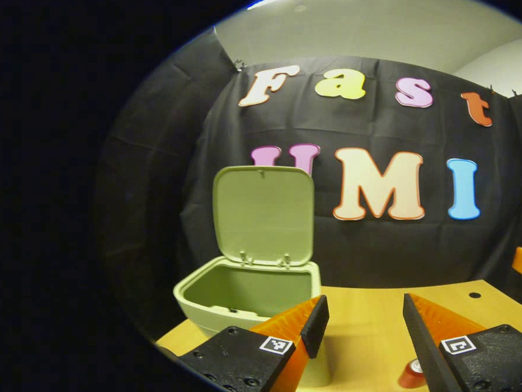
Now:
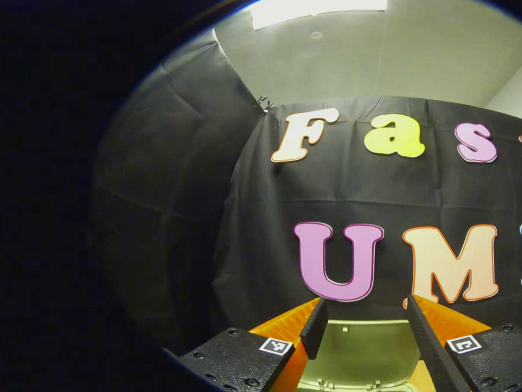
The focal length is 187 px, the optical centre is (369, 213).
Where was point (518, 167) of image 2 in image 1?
[453, 115]
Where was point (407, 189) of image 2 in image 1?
[344, 122]
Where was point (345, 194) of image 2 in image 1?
[294, 124]
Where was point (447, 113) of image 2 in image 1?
[394, 70]
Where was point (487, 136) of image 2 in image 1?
[426, 88]
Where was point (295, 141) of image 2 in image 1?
[260, 90]
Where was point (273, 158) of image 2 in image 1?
[240, 103]
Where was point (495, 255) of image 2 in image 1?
[419, 179]
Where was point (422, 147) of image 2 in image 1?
[363, 92]
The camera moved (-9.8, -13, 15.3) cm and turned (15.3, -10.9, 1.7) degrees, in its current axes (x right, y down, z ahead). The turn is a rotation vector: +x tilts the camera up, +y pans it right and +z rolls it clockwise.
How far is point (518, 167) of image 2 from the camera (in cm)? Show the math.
Match in image 1: (453, 115)
Lens distortion: too large to triangulate
Depth ≈ 58.7 cm
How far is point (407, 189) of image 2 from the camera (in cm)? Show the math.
Match in image 1: (344, 122)
Lens distortion: too large to triangulate
Depth ≈ 59.8 cm
